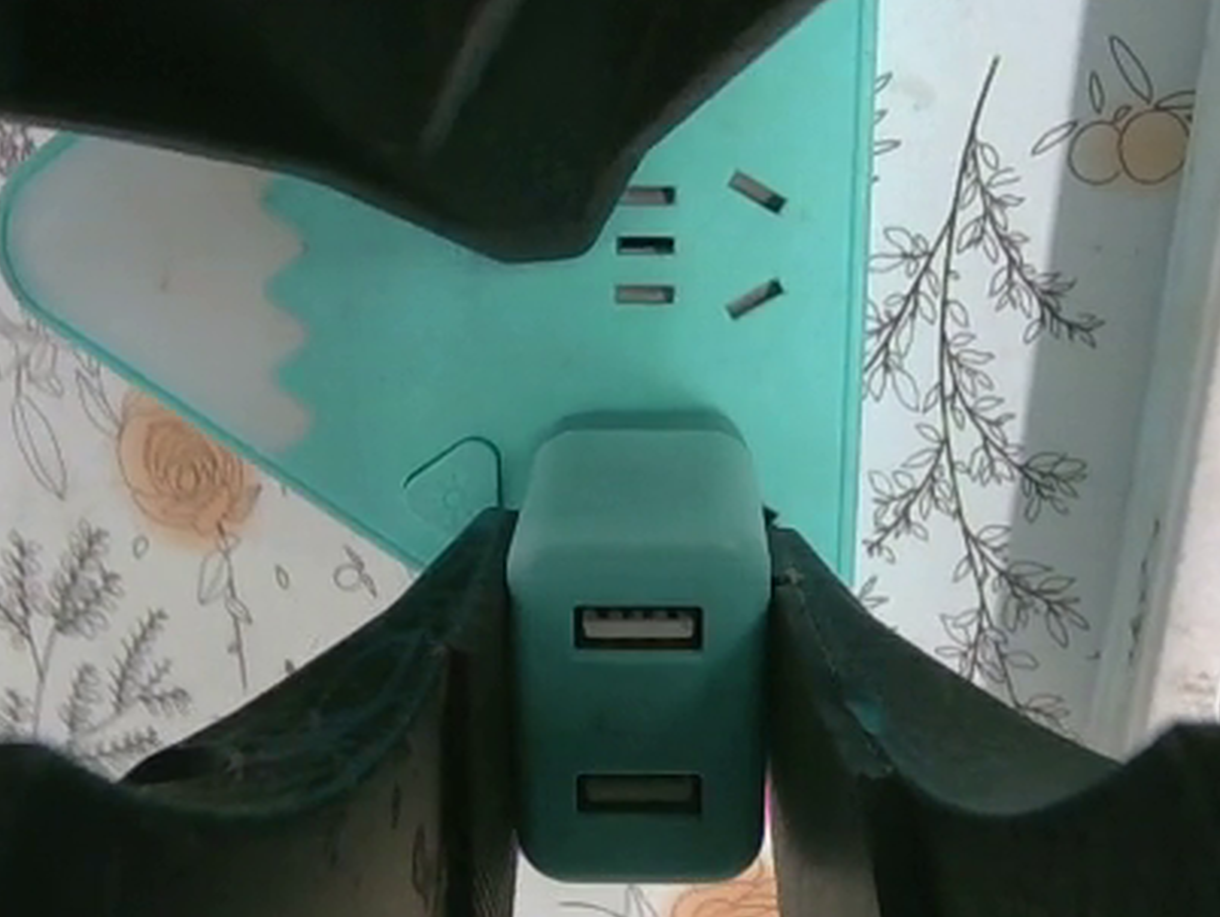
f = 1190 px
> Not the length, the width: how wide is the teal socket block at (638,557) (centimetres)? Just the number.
2.5
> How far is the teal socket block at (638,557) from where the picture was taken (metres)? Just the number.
0.116
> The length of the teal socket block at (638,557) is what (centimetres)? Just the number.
5.1
